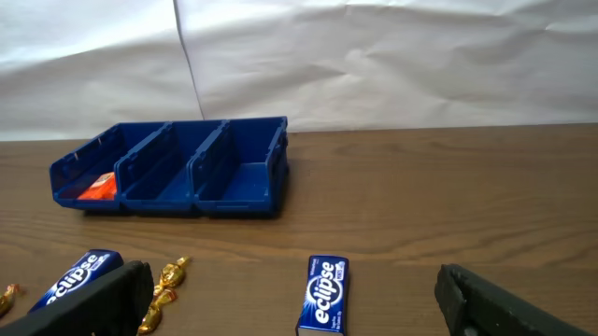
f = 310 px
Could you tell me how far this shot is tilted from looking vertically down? 60°
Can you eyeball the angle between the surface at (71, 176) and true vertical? 2°
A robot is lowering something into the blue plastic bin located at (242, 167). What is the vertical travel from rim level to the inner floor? 78 millimeters
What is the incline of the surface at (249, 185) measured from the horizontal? 1°
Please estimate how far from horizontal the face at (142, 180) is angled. 82°
